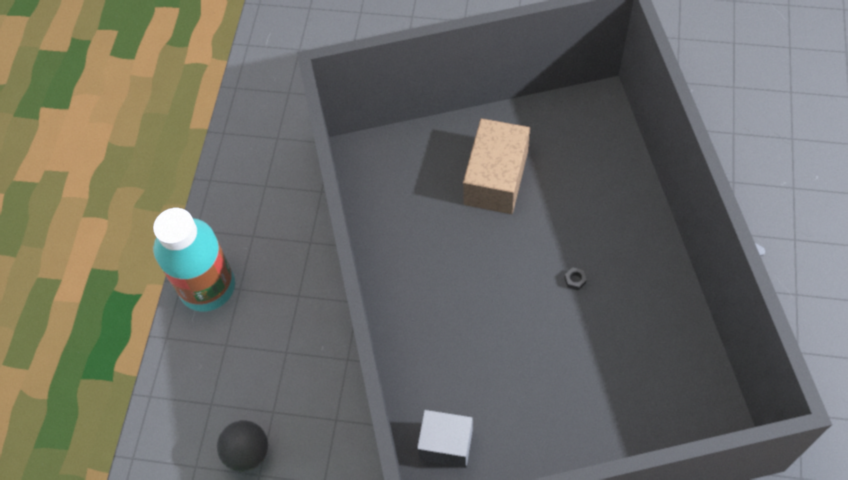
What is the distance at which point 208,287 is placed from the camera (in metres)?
0.838

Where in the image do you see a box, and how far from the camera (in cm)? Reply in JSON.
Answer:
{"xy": [496, 166], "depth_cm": 87.5}

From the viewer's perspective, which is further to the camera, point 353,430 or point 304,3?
point 304,3

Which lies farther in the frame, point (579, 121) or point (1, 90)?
point (1, 90)

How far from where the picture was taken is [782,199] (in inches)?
35.29

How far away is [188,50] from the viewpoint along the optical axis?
6.759ft

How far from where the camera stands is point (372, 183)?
921 millimetres

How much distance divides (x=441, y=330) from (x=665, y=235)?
0.213m

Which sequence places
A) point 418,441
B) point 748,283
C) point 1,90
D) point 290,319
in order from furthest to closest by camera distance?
1. point 1,90
2. point 290,319
3. point 418,441
4. point 748,283

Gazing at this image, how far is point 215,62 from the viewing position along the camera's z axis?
2043 mm

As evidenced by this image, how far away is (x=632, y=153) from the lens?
92.2 centimetres

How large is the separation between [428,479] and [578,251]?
0.236m

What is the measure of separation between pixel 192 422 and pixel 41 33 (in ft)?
4.988

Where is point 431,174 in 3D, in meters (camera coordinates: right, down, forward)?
(0.007, -0.059, 0.922)

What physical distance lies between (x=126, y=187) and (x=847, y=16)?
135.0cm

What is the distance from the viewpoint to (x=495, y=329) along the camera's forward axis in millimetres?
849

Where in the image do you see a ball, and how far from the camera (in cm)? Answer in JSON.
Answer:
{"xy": [242, 446], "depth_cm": 77.6}

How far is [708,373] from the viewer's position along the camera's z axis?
0.822 meters

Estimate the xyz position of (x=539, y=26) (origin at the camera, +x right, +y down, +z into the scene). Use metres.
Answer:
(0.099, -0.183, 0.871)
